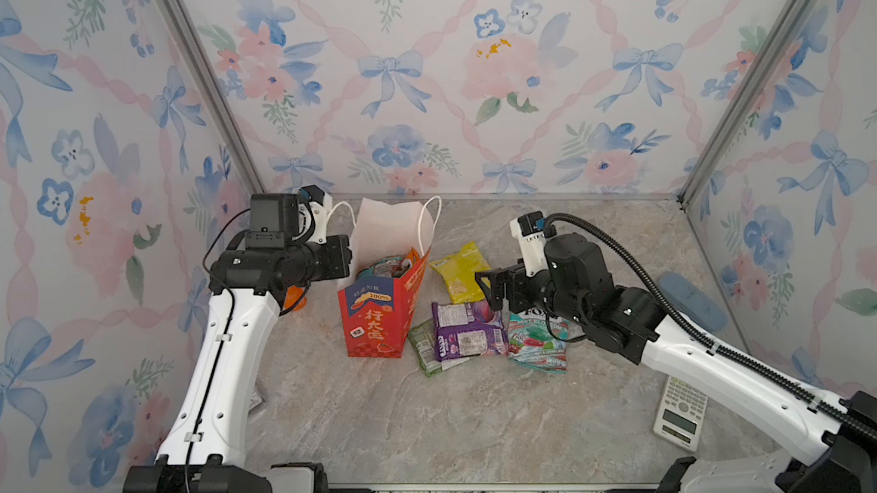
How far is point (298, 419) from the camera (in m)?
0.858
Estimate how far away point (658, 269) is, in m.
1.083
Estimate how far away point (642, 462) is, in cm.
81.3
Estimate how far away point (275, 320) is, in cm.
51.6
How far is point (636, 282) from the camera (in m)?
1.062
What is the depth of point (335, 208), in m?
0.715
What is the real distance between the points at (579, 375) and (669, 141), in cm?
64.5
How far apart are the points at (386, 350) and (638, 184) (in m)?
0.832
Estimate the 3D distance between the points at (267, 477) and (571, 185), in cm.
100.5
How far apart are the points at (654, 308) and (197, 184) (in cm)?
93.1
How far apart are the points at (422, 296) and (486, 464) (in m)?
0.380
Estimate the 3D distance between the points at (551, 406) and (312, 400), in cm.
47.1
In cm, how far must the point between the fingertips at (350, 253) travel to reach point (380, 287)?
8.2
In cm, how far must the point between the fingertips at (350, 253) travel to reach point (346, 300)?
8.8
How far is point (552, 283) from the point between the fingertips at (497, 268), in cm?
17.8
